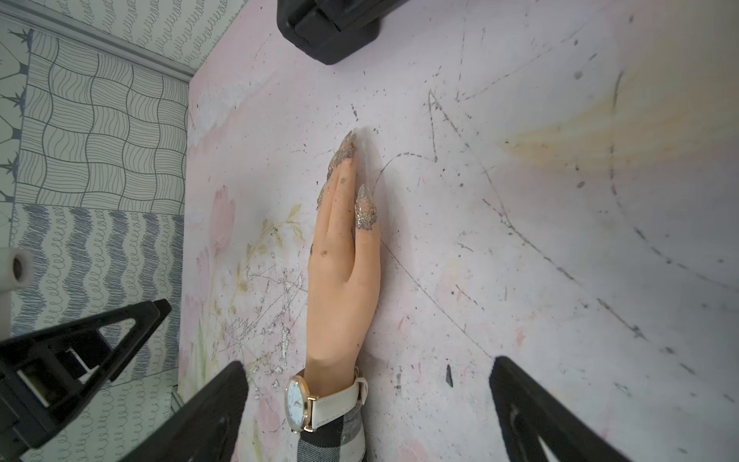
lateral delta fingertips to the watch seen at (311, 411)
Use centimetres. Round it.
4cm to the left

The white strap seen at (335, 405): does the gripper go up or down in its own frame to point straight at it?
down

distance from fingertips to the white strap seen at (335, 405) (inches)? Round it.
4in

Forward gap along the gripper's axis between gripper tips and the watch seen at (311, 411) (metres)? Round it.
0.04m

